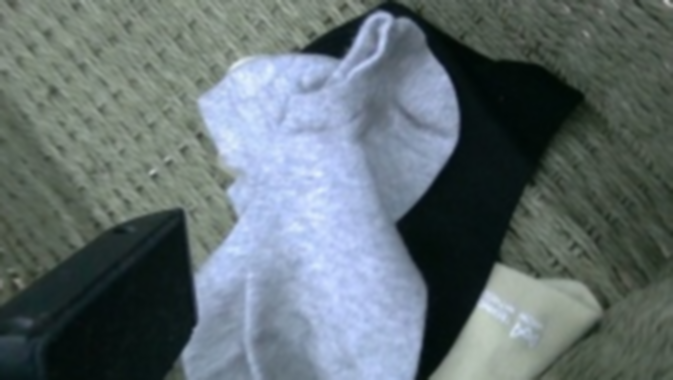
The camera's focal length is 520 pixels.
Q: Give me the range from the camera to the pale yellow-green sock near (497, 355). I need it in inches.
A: 7.6 inches.
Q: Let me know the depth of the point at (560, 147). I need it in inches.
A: 8.6 inches.
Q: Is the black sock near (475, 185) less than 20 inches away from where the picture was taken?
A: Yep.
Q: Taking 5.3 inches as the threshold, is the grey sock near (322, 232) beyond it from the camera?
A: Yep.
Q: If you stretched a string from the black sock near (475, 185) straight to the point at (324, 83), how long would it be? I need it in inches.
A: 2.9 inches.
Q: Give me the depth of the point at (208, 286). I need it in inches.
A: 7.8 inches.
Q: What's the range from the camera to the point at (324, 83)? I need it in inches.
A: 8.0 inches.
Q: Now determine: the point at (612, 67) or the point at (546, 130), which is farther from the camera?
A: The point at (546, 130).
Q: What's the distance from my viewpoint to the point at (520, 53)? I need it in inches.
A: 9.0 inches.
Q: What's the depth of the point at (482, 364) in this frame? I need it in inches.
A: 7.6 inches.
